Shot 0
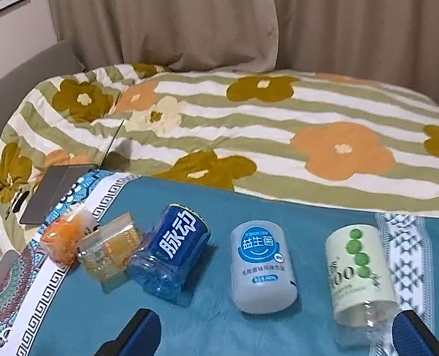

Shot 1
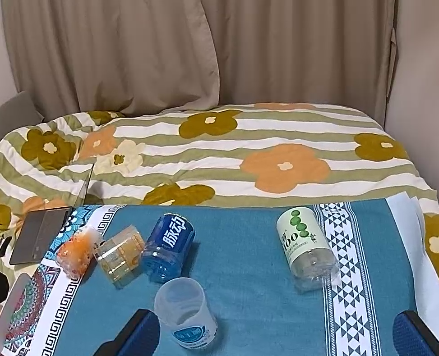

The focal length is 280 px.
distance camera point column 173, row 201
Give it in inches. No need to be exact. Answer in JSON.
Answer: {"value_in": 33}
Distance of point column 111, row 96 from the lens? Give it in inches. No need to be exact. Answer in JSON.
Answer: {"value_in": 62}
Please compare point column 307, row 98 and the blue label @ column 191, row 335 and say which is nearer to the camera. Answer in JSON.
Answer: {"value": "blue label @ column 191, row 335"}
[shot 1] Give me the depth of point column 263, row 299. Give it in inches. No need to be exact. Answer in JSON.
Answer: {"value_in": 13}
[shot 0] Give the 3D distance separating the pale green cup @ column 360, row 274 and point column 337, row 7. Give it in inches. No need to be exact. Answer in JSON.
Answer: {"value_in": 50}
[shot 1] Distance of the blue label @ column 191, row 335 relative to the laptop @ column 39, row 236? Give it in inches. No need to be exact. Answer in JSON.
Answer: {"value_in": 32}
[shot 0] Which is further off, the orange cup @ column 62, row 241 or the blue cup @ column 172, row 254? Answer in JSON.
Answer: {"value": "orange cup"}
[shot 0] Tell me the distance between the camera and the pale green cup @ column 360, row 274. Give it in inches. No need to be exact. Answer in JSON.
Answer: {"value_in": 8}
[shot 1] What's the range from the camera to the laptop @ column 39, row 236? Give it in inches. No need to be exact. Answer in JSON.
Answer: {"value_in": 32}
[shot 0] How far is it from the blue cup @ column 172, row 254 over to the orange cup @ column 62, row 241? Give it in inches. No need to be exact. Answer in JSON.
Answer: {"value_in": 7}
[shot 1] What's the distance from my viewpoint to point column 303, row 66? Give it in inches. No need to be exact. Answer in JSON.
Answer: {"value_in": 54}
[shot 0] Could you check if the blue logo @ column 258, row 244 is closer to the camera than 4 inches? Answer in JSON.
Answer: {"value": false}
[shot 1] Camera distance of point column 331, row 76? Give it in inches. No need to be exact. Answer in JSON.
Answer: {"value_in": 54}
